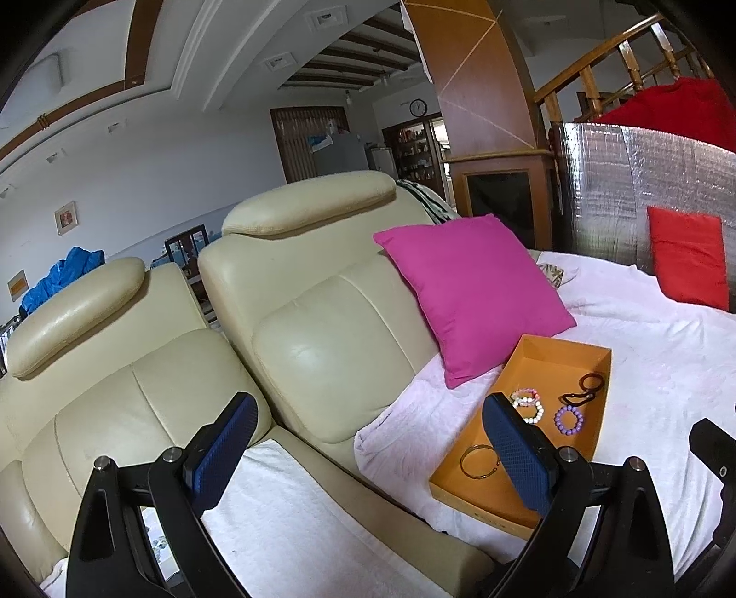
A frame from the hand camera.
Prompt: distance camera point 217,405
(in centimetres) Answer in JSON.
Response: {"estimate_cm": 49.1}

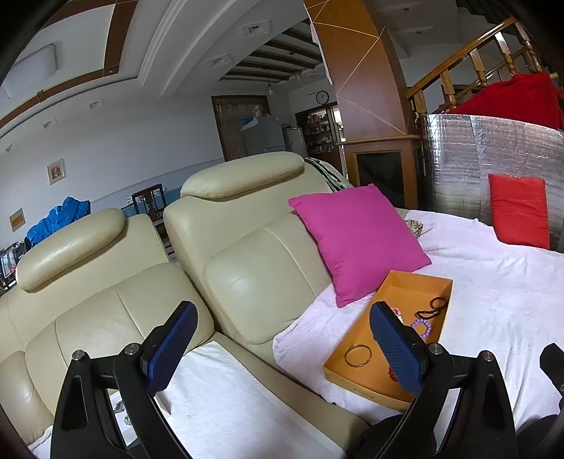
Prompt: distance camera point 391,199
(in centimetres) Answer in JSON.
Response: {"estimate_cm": 108.9}

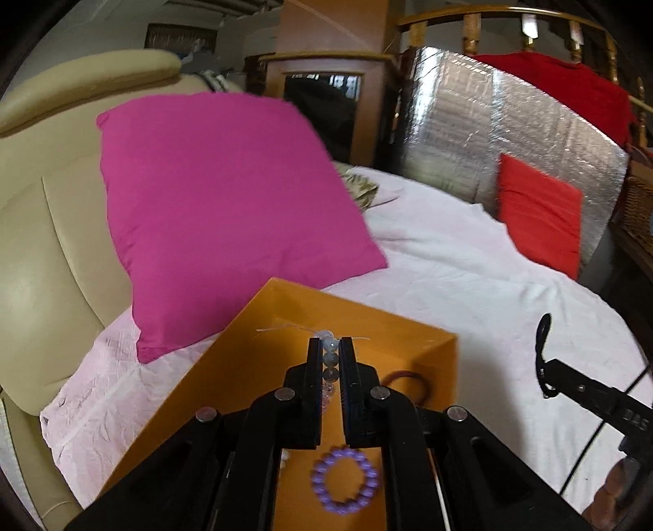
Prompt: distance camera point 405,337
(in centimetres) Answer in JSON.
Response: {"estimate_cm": 23.5}

